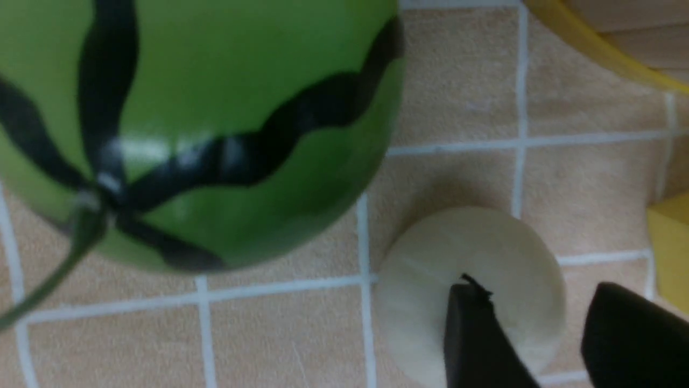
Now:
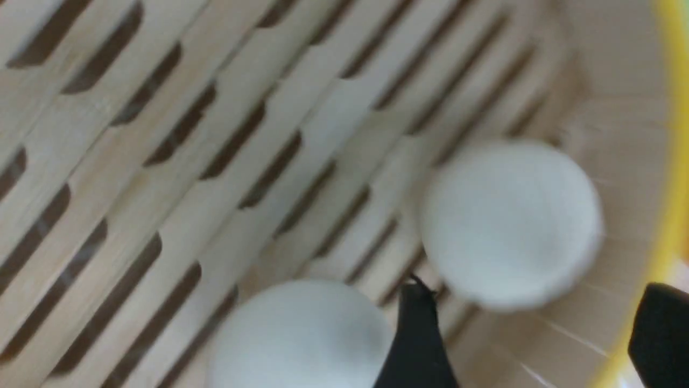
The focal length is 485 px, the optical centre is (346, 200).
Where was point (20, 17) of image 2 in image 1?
out of view
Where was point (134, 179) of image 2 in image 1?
out of view
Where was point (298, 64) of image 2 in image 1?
out of view
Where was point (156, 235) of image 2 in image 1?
out of view
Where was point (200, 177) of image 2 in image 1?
out of view
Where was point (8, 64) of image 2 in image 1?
out of view
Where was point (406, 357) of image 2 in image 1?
on the gripper
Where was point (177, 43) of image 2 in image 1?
out of view
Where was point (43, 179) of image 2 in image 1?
out of view
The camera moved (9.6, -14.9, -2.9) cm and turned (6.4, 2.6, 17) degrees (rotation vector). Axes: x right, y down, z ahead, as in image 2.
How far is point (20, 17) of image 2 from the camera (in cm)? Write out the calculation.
In image 1: out of view, so can't triangulate
Depth ≈ 12.6 cm
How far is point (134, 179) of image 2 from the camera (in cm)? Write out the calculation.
In image 1: out of view, so can't triangulate
Depth ≈ 14.1 cm
